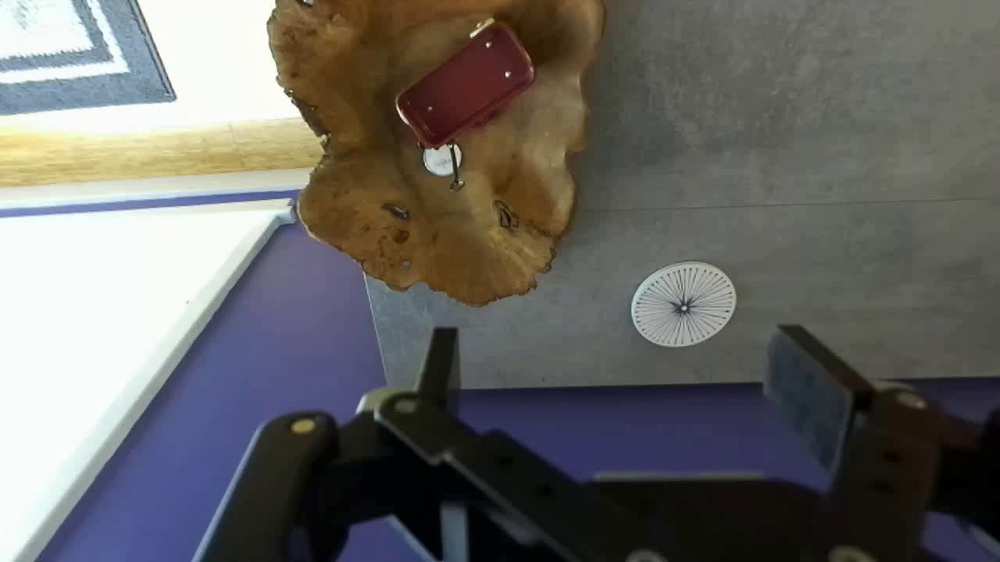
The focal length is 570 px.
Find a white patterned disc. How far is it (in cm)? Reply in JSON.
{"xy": [685, 295], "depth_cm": 57.8}
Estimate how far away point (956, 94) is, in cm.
46.9
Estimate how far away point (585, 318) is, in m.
0.61
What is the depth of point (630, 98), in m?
0.48
